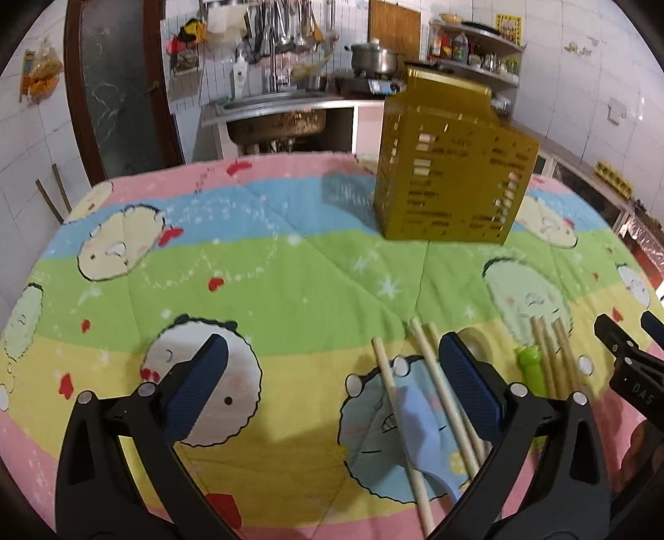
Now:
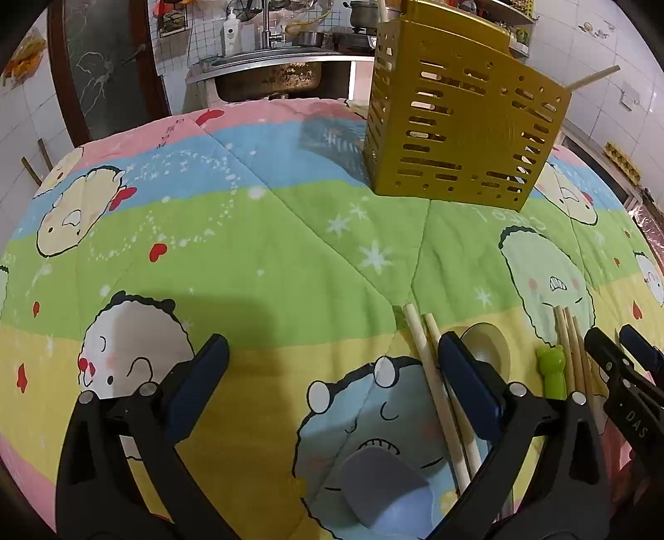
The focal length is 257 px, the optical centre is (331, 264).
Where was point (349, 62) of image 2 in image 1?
[352, 108]
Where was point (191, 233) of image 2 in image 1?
[244, 270]
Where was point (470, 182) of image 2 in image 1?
[459, 225]
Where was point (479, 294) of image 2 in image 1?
[466, 310]
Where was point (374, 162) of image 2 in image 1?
[383, 213]
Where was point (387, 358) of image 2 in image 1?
[401, 357]
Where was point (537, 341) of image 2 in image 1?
[515, 343]
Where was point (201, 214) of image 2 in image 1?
[250, 255]
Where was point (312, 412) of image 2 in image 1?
[349, 396]
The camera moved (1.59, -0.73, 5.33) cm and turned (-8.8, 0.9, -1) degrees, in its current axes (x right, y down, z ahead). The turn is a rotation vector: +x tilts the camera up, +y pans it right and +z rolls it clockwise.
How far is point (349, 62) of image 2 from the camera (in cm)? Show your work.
Match in image 1: (352, 108)
Lens distortion: too large to triangulate
Estimated depth ≈ 76.4 cm
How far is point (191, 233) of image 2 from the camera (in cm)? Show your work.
Match in image 1: (244, 270)
Lens distortion: too large to triangulate
Estimated depth ≈ 15.1 cm
